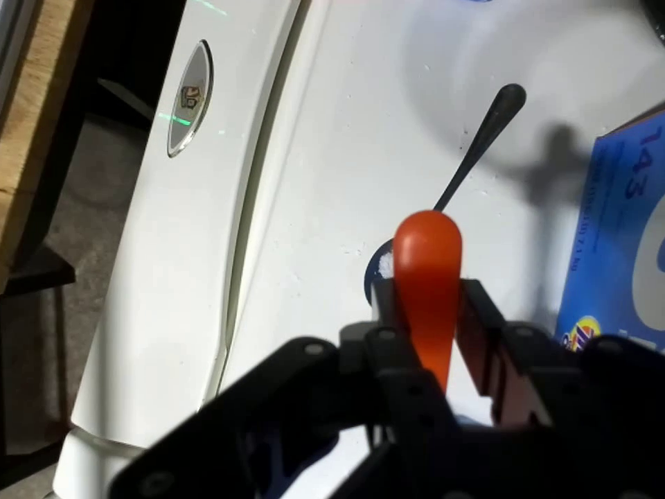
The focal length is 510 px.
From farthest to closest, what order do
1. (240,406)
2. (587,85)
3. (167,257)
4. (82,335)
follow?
(82,335), (167,257), (587,85), (240,406)

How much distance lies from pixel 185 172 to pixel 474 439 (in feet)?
1.12

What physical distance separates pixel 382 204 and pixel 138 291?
0.667ft

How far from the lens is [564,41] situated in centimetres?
34.2

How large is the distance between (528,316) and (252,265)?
192 mm

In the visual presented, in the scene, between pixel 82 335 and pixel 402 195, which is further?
pixel 82 335

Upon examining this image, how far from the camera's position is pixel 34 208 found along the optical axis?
512 millimetres

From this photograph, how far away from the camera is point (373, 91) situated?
34.6cm

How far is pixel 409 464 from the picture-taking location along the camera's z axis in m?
0.08

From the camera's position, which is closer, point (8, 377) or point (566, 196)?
point (566, 196)

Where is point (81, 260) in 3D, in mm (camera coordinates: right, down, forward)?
(-596, 26, 1215)

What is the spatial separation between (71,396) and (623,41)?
4.246 feet

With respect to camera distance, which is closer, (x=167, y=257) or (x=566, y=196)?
(x=566, y=196)

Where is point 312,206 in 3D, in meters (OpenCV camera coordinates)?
(-0.014, -0.029, 0.347)

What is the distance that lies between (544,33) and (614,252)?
15.8 cm

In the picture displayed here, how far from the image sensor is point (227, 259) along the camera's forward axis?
1.183 feet

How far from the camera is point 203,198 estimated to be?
376mm

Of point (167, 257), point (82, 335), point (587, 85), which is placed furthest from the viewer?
point (82, 335)

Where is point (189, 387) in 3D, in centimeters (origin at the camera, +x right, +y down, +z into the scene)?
(-10.2, 9.8, 36.4)

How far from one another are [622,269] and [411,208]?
0.13 meters

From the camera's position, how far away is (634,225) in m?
0.27

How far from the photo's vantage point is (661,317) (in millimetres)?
234

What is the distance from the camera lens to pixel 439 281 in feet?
0.52
